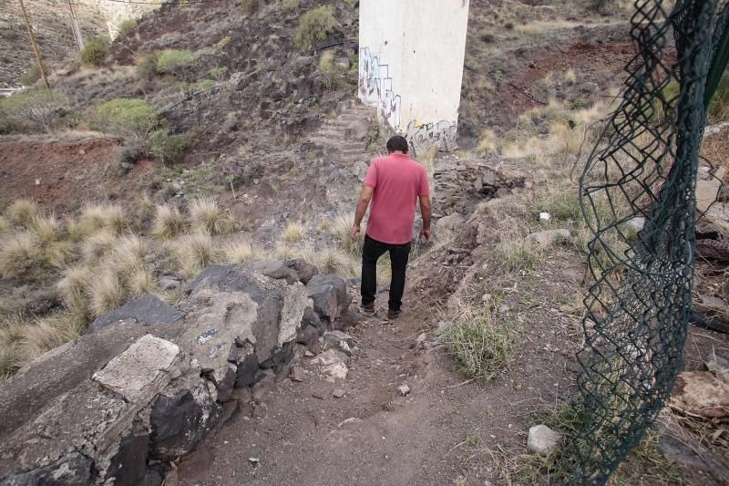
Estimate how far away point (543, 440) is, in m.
1.991
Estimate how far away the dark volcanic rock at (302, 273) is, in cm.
399.2
